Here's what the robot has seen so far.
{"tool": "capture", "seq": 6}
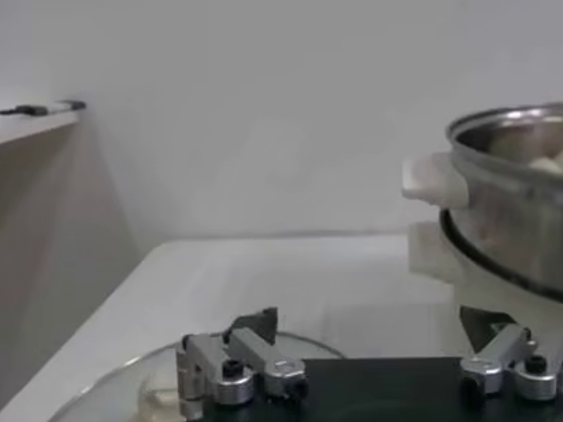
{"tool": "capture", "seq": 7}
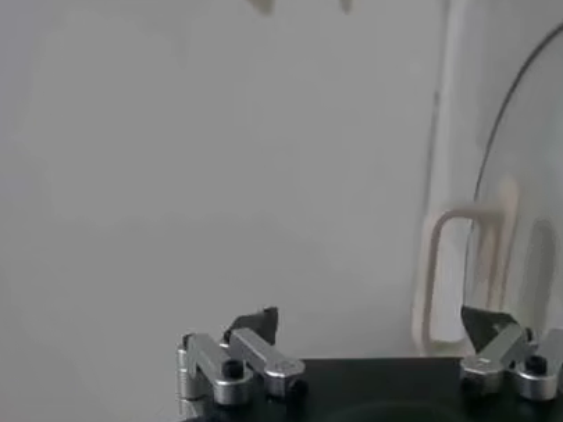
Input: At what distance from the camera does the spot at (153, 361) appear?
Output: 28.7 inches
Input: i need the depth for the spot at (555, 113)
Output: 9.7 inches
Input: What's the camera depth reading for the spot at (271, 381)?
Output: 6.1 inches
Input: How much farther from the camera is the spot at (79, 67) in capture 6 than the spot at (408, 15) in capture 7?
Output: 3.6 inches
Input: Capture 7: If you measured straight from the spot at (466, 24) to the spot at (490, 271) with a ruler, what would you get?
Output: 11.7 inches
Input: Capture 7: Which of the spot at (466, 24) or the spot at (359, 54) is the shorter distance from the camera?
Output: the spot at (466, 24)
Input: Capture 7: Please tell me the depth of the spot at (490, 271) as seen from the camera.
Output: 12.8 inches
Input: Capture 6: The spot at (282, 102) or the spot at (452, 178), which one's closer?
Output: the spot at (452, 178)
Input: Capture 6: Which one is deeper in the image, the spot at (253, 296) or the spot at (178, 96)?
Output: the spot at (178, 96)
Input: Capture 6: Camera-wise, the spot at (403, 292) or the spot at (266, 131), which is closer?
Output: the spot at (403, 292)
